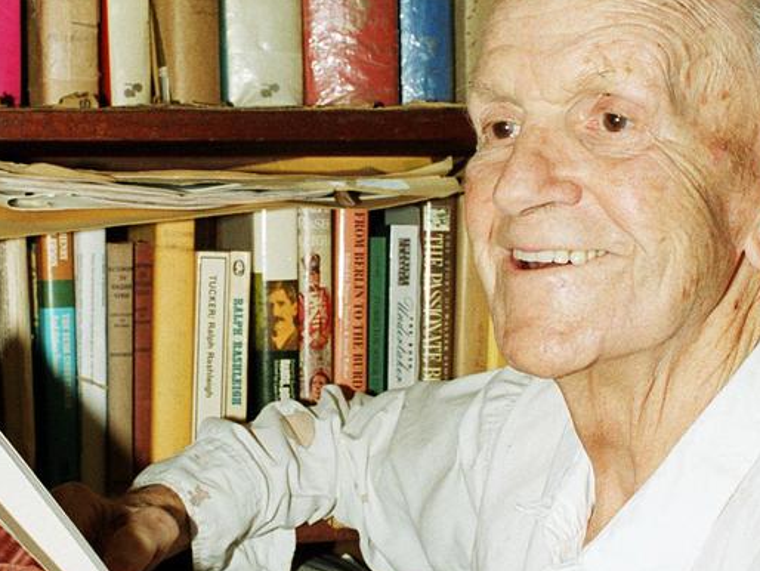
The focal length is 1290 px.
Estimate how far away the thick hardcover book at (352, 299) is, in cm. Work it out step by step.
Opposite edges: (351, 208), (350, 390)
Actual span ~ 17.9 cm
Apparent span = sqrt((351 - 350)**2 + (390 - 208)**2) = 182 px
Distance = focal length * actual span / apparent span = 1290 * 17.9 / 182 = 126.9 cm
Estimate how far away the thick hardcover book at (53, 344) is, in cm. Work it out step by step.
Opposite edges: (51, 235), (59, 483)
Actual span ~ 23.6 cm
Apparent span = sqrt((59 - 51)**2 + (483 - 235)**2) = 248 px
Distance = focal length * actual span / apparent span = 1290 * 23.6 / 248 = 122.8 cm
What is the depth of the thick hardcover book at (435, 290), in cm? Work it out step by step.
Opposite edges: (438, 201), (436, 381)
Actual span ~ 18.0 cm
Apparent span = sqrt((438 - 436)**2 + (381 - 201)**2) = 180 px
Distance = focal length * actual span / apparent span = 1290 * 18.0 / 180 = 129.0 cm
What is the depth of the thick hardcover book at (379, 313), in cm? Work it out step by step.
Opposite edges: (379, 212), (377, 393)
Actual span ~ 18.2 cm
Apparent span = sqrt((379 - 377)**2 + (393 - 212)**2) = 181 px
Distance = focal length * actual span / apparent span = 1290 * 18.2 / 181 = 129.7 cm
